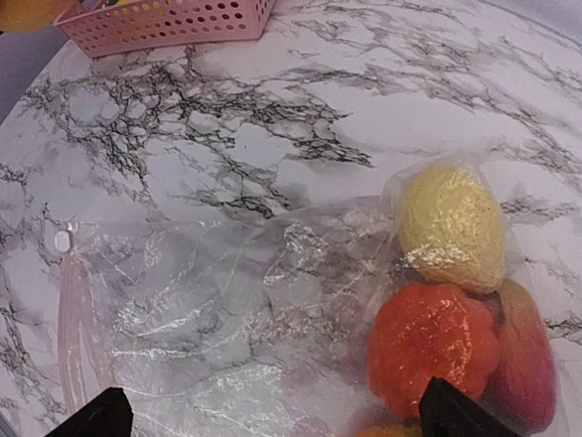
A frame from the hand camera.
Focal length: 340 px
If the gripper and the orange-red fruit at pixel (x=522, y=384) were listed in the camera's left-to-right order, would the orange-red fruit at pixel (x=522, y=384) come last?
yes
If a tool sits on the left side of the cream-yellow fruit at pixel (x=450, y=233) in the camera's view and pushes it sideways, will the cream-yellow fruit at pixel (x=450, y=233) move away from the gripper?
yes
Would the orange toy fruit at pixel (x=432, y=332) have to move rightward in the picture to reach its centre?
no
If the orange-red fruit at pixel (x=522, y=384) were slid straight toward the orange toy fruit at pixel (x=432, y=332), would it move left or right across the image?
left
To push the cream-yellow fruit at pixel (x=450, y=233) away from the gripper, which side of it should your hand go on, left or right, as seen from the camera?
left
